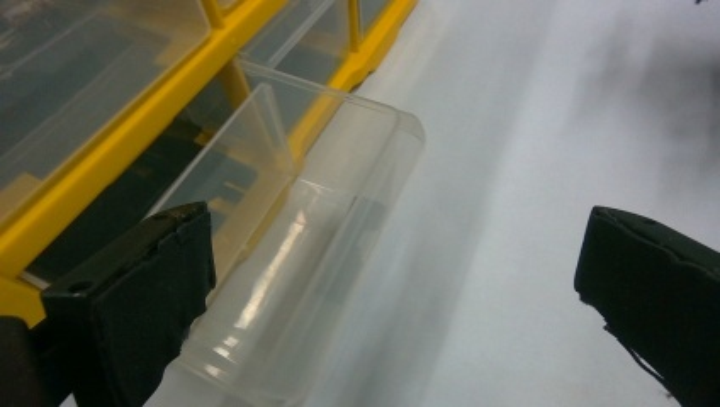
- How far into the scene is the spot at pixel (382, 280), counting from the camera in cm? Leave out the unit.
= 22.1
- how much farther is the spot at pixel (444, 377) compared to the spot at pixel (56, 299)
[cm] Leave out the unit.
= 13.9
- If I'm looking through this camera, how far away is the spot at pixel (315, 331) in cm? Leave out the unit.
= 11.4
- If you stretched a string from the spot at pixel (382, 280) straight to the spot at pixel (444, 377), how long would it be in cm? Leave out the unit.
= 6.1
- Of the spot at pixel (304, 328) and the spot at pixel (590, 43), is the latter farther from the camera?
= yes
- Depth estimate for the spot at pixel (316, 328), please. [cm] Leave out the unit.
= 11.5
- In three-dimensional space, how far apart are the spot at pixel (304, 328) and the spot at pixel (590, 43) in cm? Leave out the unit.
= 35.9
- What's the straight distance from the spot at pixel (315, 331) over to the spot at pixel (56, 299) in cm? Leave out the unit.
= 7.3
